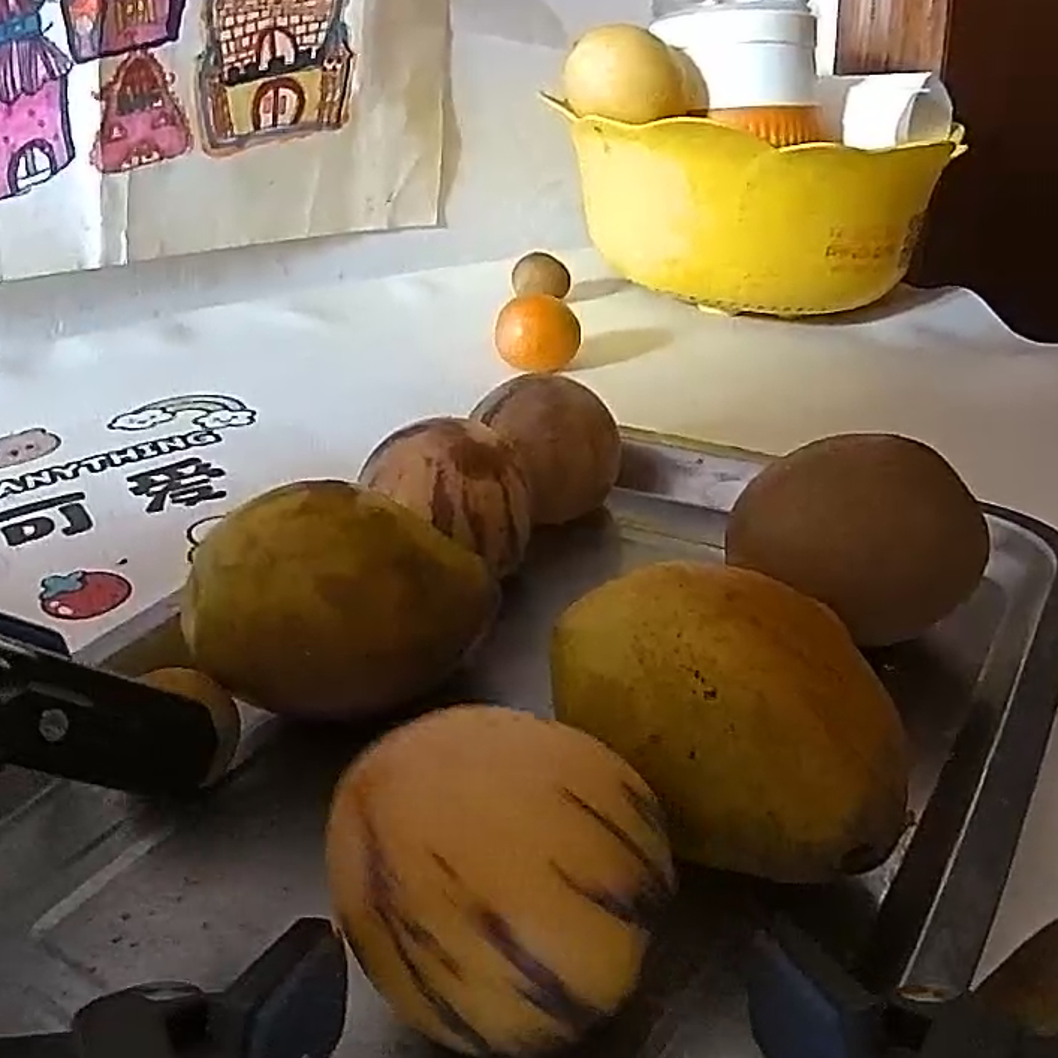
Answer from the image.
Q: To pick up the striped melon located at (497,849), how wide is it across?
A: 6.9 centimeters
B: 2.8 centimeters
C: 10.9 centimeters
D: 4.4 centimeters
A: D: 4.4 centimeters
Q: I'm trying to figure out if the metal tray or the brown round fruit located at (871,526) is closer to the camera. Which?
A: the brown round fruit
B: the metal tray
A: B: the metal tray
